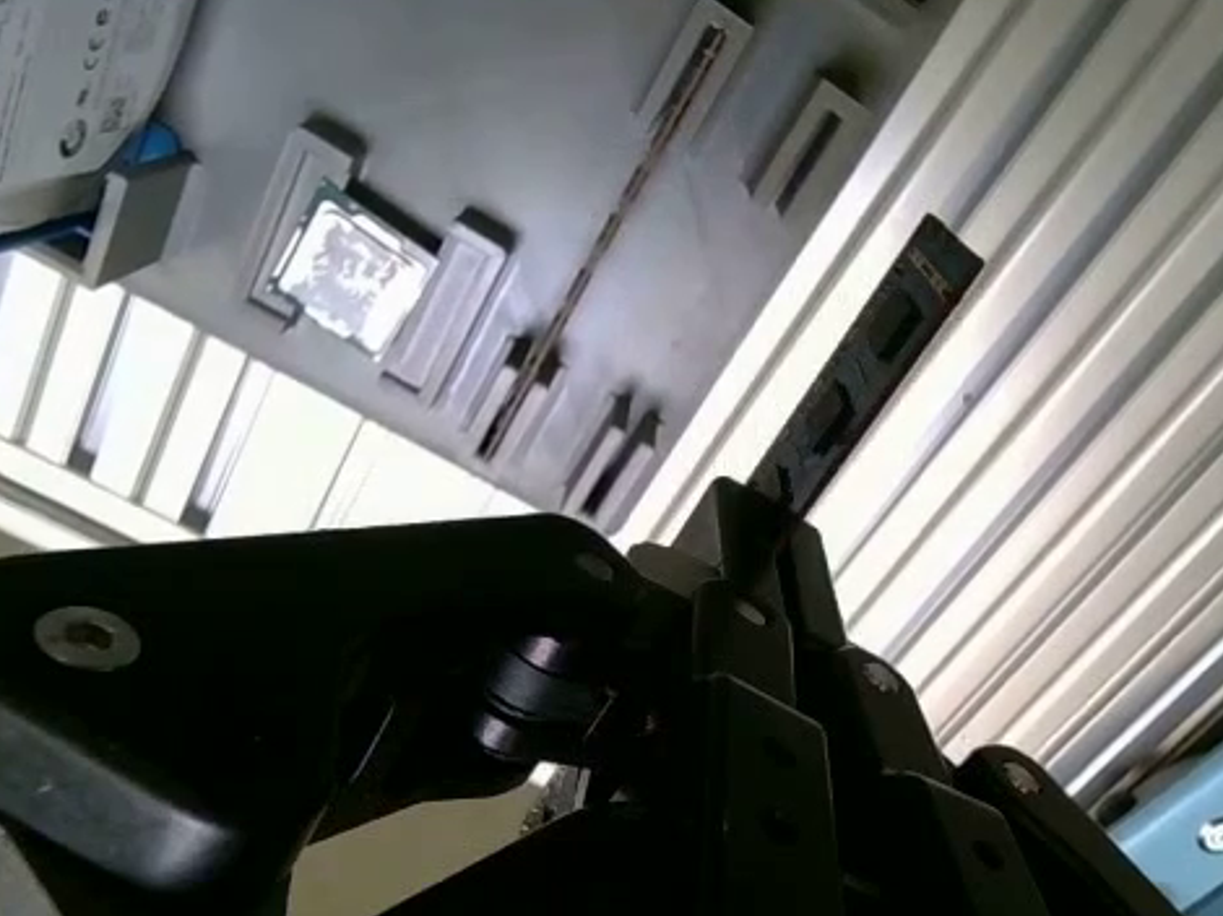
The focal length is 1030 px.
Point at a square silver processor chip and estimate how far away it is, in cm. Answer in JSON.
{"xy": [352, 271], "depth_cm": 29.2}
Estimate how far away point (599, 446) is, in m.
0.306
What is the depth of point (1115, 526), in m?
0.352
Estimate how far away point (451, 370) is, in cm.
31.5
